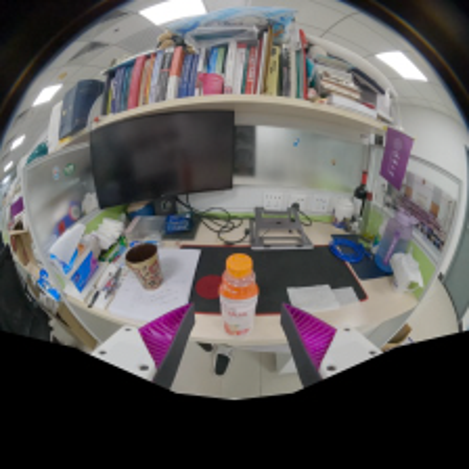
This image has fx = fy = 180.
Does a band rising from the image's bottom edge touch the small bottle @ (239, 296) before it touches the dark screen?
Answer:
yes
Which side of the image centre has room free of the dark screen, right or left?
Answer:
right
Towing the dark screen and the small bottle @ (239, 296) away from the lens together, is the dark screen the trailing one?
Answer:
no
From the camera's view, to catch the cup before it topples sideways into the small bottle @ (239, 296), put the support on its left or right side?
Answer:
right
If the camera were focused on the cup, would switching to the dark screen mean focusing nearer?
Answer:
no
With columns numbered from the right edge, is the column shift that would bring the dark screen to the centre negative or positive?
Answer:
negative
